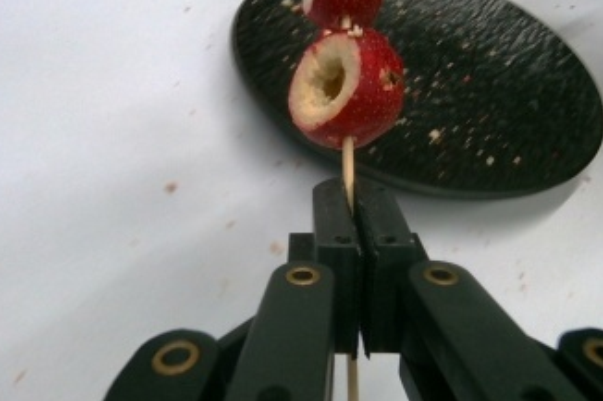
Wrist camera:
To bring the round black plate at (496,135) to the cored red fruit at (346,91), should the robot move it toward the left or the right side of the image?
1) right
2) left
2) left
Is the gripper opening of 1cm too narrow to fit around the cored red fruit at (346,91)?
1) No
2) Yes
2) Yes
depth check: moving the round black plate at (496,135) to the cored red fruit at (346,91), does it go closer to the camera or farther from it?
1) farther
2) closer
2) closer
